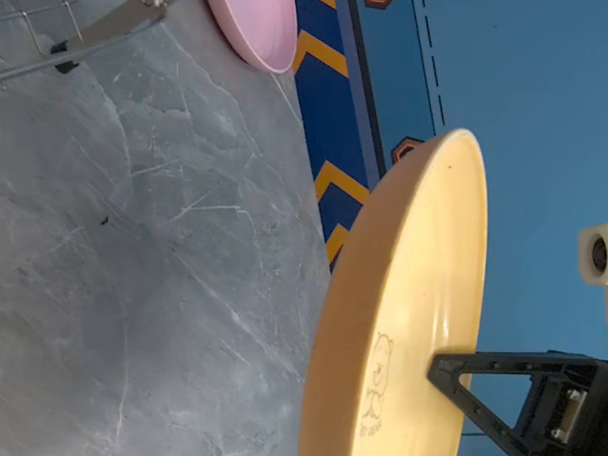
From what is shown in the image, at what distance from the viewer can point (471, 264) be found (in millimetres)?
313

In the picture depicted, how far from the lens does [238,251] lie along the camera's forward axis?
19.80 inches

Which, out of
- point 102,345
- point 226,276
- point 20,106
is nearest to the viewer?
point 20,106

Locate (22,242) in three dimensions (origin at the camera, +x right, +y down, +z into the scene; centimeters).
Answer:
(-15.4, 0.7, 27.4)

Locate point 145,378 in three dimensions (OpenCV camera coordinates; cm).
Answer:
(-10.8, 9.6, 34.8)

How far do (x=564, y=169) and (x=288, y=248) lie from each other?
1.083 feet

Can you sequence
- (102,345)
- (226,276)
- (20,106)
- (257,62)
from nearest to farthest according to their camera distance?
(20,106) < (102,345) < (226,276) < (257,62)

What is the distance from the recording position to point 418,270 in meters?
0.283

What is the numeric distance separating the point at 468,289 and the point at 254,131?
12.75 inches

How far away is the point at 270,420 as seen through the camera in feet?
1.635

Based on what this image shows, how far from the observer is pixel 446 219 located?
11.15 inches

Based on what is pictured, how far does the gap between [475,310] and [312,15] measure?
54.9 cm

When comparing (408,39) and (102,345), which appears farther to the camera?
(408,39)

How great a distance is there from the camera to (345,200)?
780 mm

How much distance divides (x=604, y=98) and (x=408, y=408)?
51.3 centimetres

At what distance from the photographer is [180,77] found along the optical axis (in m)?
0.465

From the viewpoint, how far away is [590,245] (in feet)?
1.131

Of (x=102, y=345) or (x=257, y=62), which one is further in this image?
(x=257, y=62)

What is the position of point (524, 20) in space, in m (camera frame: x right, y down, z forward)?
(0.233, -0.209, 0.707)

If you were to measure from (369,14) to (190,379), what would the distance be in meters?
0.528

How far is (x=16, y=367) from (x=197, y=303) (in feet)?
0.593

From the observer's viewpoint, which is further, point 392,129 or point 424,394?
point 392,129

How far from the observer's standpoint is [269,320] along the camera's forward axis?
0.535 m
